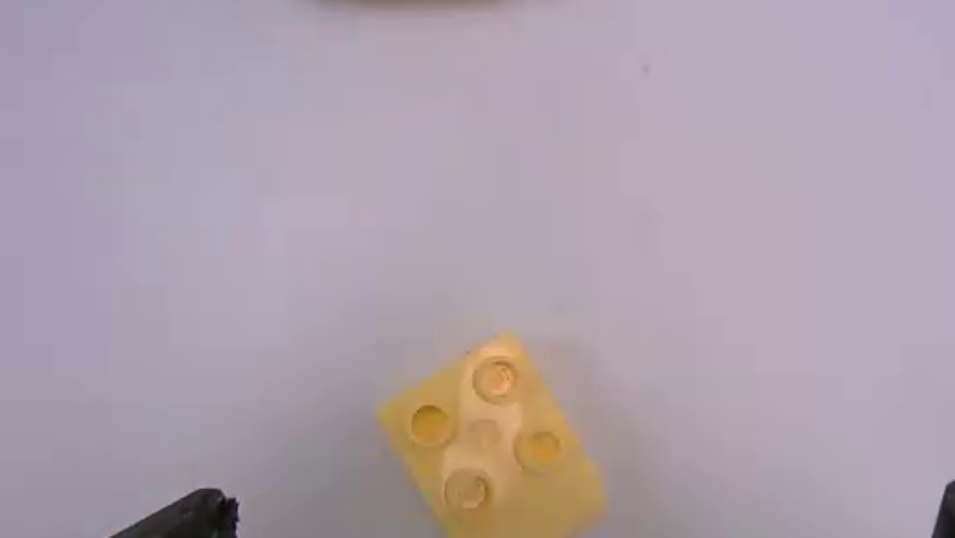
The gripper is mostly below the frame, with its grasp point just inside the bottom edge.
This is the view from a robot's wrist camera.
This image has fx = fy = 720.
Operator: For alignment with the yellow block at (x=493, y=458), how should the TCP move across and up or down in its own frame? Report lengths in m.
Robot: Left: 0.019 metres, down: 0.024 metres.
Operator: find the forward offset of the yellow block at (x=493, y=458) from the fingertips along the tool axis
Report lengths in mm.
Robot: 41 millimetres.
